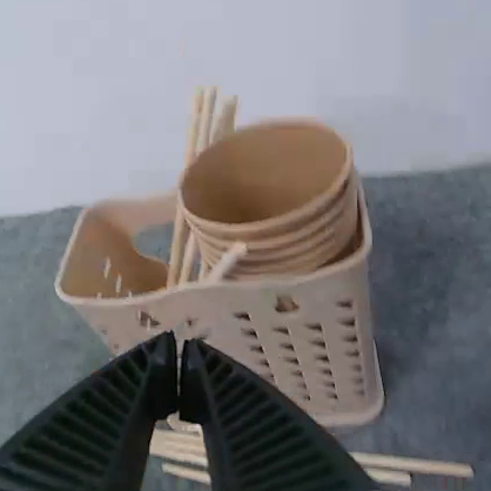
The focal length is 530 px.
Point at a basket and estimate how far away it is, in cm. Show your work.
Pixel: (301, 330)
Endpoints: (81, 315), (369, 305)
Apparent span = sqrt((369 - 81)^2 + (315 - 305)^2) = 288 px
Physical span: about 13.6 cm
Distance from the camera = focal length * physical span / apparent span = 530 * 13.6 / 288 = 25.0 cm
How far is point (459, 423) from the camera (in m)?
0.306
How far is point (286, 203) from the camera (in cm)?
26.7
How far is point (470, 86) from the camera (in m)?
0.415
